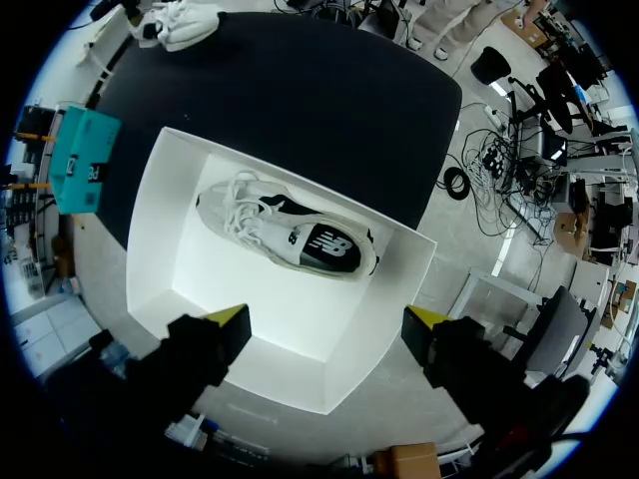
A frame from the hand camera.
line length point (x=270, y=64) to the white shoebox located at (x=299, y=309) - 489 millimetres
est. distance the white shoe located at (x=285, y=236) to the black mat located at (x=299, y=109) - 237 millimetres
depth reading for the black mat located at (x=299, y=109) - 324 millimetres
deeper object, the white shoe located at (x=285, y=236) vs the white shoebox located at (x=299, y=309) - The white shoebox
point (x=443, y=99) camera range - 315 millimetres
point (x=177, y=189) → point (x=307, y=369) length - 404 millimetres
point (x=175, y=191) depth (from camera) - 281 millimetres
